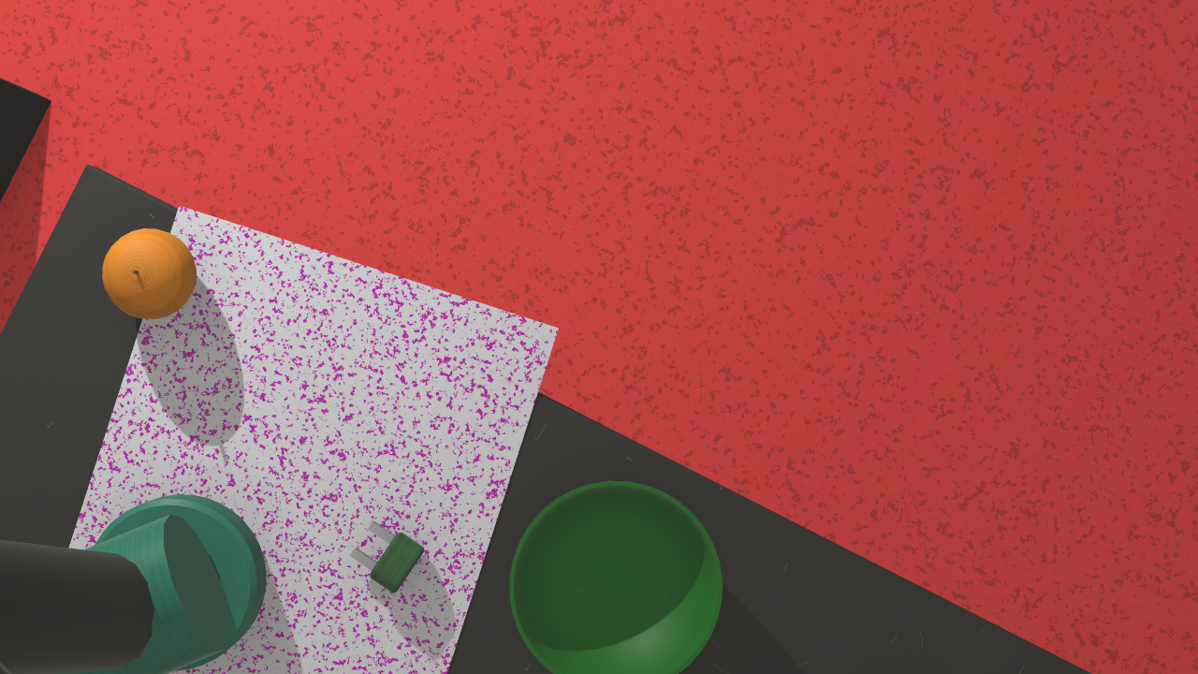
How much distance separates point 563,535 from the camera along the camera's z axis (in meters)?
1.03

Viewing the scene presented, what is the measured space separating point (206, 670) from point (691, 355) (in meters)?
0.81

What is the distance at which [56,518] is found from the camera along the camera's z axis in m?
1.04

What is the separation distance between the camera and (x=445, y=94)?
1727 mm

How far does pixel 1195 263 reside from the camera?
172.7 cm

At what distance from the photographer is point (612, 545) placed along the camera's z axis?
103.9 cm

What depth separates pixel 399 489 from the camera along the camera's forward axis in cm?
104.2

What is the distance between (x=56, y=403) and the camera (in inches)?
41.05

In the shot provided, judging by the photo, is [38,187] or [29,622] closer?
[29,622]

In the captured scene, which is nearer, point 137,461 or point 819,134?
point 137,461

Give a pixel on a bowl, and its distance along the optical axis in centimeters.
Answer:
[616,582], 103.9 centimeters

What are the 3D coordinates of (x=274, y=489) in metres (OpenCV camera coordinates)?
(-0.225, 0.106, 1.042)

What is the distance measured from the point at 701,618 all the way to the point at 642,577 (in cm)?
5.4

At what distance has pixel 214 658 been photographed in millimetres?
1010

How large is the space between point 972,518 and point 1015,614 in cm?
12.2

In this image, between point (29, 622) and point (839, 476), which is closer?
point (29, 622)

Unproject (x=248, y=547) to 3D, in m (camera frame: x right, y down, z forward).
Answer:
(-0.236, 0.142, 1.011)

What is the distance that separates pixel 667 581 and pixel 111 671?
370mm
